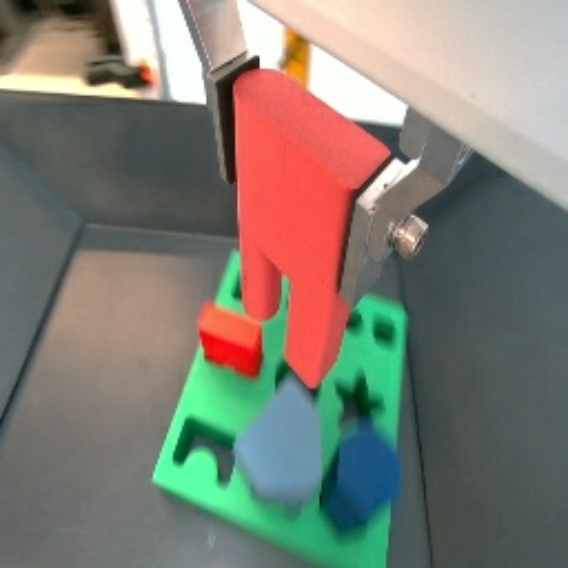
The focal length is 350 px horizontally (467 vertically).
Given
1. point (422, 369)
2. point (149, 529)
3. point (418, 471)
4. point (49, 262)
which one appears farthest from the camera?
point (49, 262)

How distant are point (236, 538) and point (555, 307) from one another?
1.218ft

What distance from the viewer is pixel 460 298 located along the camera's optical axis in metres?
0.424

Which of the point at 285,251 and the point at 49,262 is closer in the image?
the point at 285,251

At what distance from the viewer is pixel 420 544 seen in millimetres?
365

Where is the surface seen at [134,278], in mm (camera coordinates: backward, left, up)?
(-500, 208, 6)

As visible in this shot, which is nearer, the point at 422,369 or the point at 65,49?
the point at 422,369

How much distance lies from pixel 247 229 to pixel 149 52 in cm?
38.9

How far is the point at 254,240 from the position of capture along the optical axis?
159 millimetres

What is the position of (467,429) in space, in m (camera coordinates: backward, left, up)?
(-0.369, -0.203, -0.117)

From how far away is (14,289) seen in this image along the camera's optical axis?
1.461ft

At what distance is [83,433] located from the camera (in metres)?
0.403

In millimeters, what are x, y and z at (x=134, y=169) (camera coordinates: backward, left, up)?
(-482, 201, 120)

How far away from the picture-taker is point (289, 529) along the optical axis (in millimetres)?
324

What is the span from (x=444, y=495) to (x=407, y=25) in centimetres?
39.4

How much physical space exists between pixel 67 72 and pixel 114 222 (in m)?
1.360

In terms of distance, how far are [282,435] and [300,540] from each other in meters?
0.112

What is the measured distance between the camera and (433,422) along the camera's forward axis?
0.400 m

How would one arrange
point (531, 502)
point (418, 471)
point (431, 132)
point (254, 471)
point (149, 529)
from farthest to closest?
point (418, 471)
point (149, 529)
point (531, 502)
point (254, 471)
point (431, 132)

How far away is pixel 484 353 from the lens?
380 mm

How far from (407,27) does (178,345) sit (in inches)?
16.97

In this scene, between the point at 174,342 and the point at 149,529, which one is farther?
the point at 174,342

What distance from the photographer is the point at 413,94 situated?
0.234 ft
